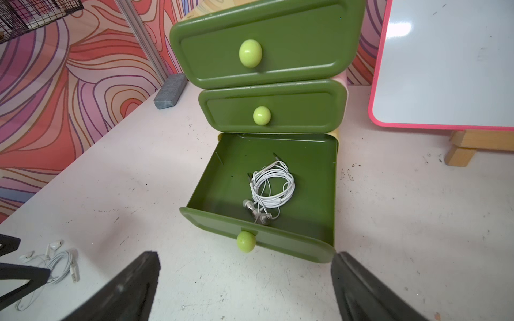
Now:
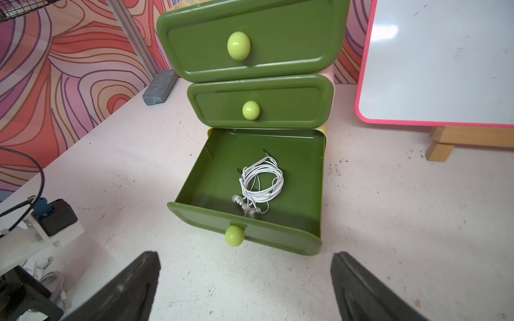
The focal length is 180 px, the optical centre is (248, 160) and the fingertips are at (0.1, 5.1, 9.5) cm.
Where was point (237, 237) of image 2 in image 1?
[249, 243]
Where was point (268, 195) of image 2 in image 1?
[279, 200]
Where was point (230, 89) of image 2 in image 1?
[241, 95]
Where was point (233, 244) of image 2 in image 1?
[245, 250]
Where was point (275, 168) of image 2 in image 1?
[286, 173]
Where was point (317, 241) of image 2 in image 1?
[330, 249]
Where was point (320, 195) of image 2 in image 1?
[333, 201]
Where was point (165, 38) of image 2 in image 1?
[177, 47]
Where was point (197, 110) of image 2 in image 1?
[208, 115]
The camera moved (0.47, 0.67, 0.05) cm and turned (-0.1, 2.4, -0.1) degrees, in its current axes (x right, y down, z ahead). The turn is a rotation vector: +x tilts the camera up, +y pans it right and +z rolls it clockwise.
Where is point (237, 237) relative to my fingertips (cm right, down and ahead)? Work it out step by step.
In image 1: (249, 243)
Lens distortion: small
With the camera's turn undone = (249, 243) rotated by (0.1, -2.4, 0.1) degrees = (241, 243)
Disparity in y = 243 - 237 = 6 px, too small to triangulate
Estimated depth ≈ 22.5 cm
Right of the camera ≈ -1.3 cm
Down from the camera ≈ 9.0 cm
From the fingertips = (right, down, depth) - fingertips = (-1.3, 9.0, 22.5) - (0.1, 5.1, 9.5) = (-1.4, 3.9, 13.0) cm
Is that point where the fingertips would close? no
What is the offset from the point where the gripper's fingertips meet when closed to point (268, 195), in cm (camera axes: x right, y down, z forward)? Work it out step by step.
In image 1: (279, 200)
Lens distortion: small
With the camera's turn undone = (279, 200) rotated by (0.1, -2.4, 0.1) degrees = (271, 199)
Disparity in y = 199 - 195 = 4 px, too small to triangulate
Estimated depth ≈ 27.8 cm
Right of the camera ≈ 3.2 cm
Down from the camera ≈ 5.1 cm
From the fingertips = (right, down, depth) - fingertips = (3.2, 5.1, 27.8) - (0.1, 5.1, 9.5) = (3.1, 0.0, 18.3) cm
Is that point where the fingertips would close? no
